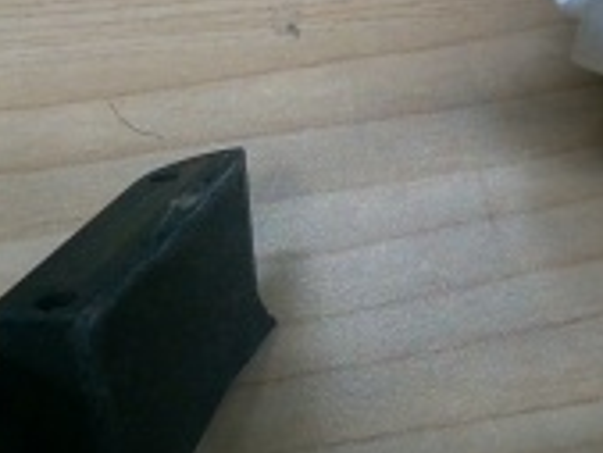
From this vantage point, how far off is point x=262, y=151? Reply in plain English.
About 140 mm from the camera.
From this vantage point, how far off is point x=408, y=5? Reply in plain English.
About 147 mm from the camera.
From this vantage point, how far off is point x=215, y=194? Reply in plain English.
About 91 mm from the camera.
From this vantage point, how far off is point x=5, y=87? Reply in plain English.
About 152 mm from the camera.
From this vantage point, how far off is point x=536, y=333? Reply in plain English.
About 120 mm from the camera.
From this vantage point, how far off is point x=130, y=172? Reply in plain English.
About 141 mm from the camera.
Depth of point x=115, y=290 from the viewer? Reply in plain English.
75 mm or so.
